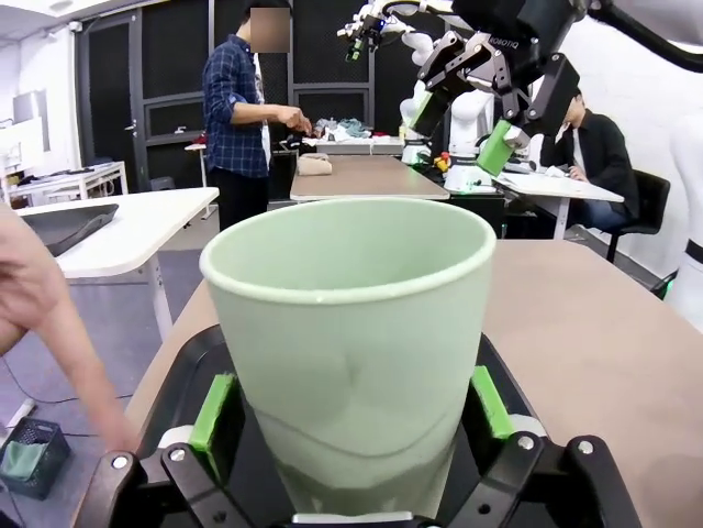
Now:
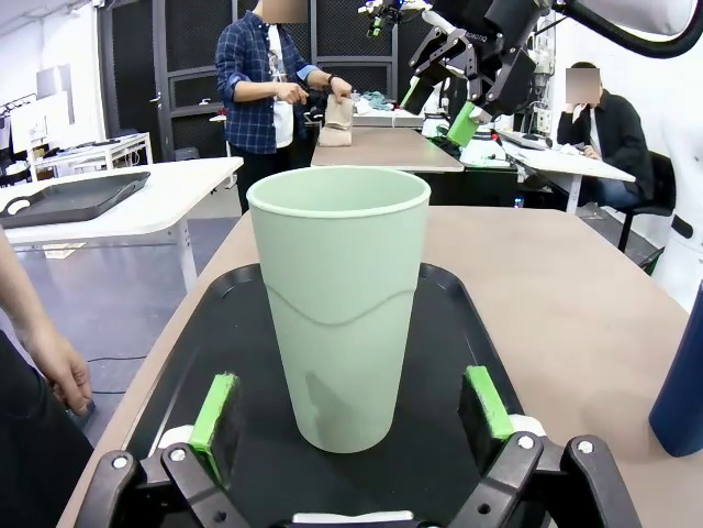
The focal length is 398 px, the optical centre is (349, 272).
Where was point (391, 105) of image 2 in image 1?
[369, 132]
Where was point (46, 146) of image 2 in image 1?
[21, 174]
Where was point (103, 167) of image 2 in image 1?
[78, 197]
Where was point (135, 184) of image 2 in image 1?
[102, 217]
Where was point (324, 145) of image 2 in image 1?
[303, 174]
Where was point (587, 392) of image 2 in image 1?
[641, 462]
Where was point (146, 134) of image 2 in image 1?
[121, 163]
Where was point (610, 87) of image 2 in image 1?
[592, 106]
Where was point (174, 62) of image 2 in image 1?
[149, 89]
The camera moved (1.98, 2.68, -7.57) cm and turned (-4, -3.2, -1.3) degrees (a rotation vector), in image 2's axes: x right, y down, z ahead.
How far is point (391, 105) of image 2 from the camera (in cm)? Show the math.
Match in image 1: (369, 132)
Lens distortion: too large to triangulate
Depth by eye ≈ 364.1 cm
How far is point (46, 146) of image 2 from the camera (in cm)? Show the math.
Match in image 1: (21, 174)
Lens distortion: too large to triangulate
Depth by eye ≈ 350.2 cm
